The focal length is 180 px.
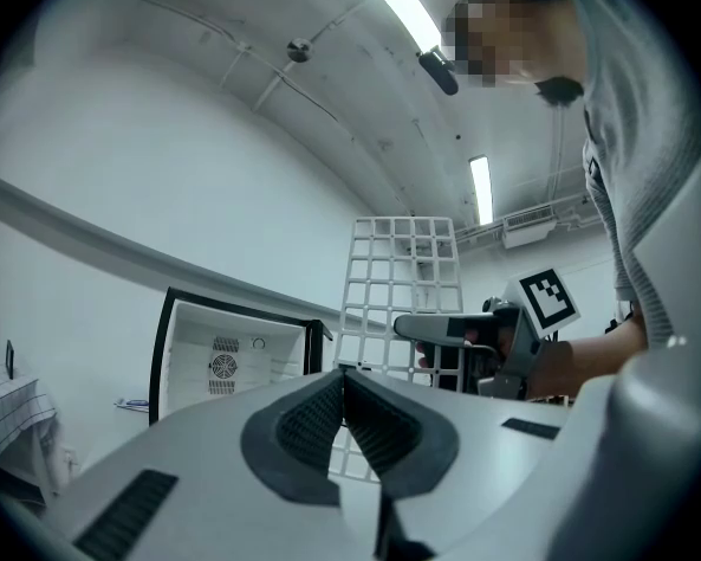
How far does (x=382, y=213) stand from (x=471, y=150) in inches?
60.44

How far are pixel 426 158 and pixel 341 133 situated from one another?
1150 millimetres

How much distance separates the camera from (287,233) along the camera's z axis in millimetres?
1274

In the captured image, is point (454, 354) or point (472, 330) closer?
point (472, 330)

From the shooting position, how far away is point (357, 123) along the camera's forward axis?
1.605m

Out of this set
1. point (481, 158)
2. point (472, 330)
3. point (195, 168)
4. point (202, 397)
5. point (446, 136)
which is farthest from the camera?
point (446, 136)

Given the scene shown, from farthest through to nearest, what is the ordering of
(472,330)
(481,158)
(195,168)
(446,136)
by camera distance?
(446,136) > (481,158) > (195,168) > (472,330)

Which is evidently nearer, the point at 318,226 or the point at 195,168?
the point at 195,168

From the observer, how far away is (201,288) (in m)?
0.813

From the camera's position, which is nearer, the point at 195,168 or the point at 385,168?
the point at 195,168

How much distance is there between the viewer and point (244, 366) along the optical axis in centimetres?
55.0

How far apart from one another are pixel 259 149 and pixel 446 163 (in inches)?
88.98

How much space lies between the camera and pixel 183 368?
1.271ft

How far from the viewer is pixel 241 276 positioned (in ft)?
3.073

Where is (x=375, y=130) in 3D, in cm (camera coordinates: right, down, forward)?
(30.2, -170.4, 168.0)

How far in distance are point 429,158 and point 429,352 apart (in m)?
2.610

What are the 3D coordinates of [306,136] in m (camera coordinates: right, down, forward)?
(-0.445, -1.532, 1.558)

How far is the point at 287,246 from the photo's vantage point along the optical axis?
1.249 meters

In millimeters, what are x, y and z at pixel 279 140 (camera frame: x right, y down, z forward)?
(-665, -1358, 1379)

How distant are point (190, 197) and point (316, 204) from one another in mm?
1063

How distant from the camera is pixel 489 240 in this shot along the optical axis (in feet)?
10.399

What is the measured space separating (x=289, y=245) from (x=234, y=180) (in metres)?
0.606

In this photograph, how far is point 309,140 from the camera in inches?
62.86
